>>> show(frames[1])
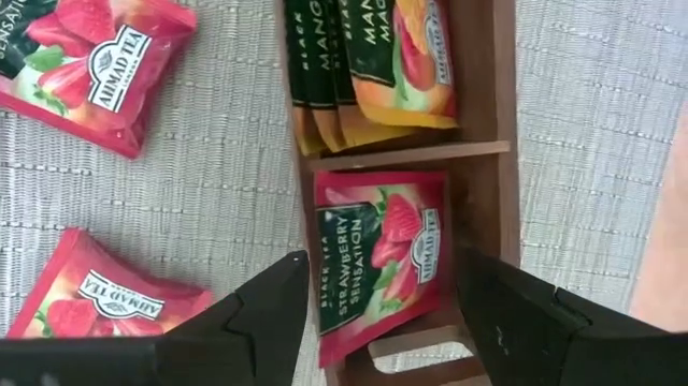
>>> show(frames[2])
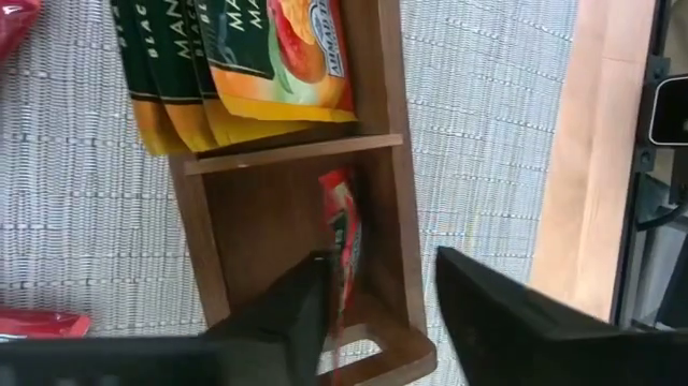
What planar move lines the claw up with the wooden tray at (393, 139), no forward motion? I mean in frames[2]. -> 0.005 m right, 0.034 m up
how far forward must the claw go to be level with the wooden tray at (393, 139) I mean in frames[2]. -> 0.016 m
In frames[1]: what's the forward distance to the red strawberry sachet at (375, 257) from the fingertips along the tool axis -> 0.009 m
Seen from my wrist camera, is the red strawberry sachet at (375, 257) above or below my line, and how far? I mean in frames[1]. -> 0.006 m down
